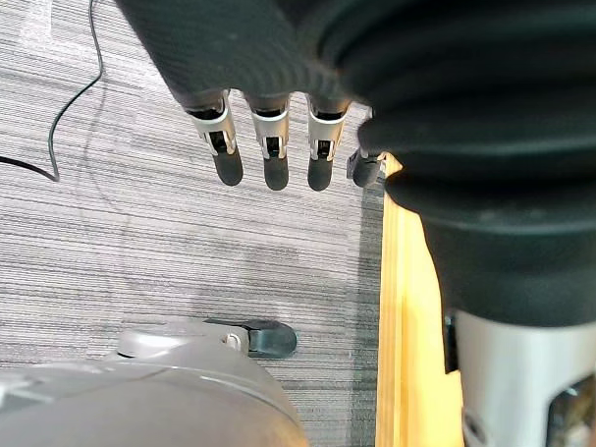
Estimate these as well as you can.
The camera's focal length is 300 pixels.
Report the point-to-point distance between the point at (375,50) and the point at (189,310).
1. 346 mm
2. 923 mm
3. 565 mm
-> 3. 565 mm
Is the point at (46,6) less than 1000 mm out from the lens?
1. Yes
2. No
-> 1. Yes
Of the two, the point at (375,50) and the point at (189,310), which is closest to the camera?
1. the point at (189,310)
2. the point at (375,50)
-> 2. the point at (375,50)
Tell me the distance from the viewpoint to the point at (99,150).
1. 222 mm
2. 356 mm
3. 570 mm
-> 3. 570 mm
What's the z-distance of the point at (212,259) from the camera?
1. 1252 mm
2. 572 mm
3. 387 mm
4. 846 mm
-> 2. 572 mm
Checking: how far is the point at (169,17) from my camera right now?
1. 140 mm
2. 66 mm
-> 2. 66 mm
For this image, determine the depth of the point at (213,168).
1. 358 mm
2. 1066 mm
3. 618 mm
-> 3. 618 mm
